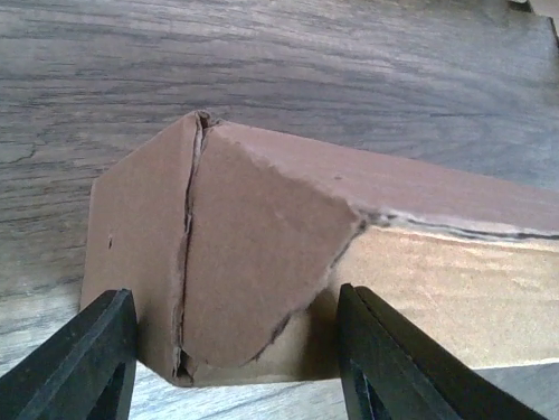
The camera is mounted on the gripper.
> Determine the vertical component, in the gripper camera image, of the paper box @ x=233, y=226's offset from the gripper's pointing line. Use centimetres.
up: 2.7 cm
> what is distance of the paper box @ x=233, y=226 to the camera
Use centimetres.
7.9 cm
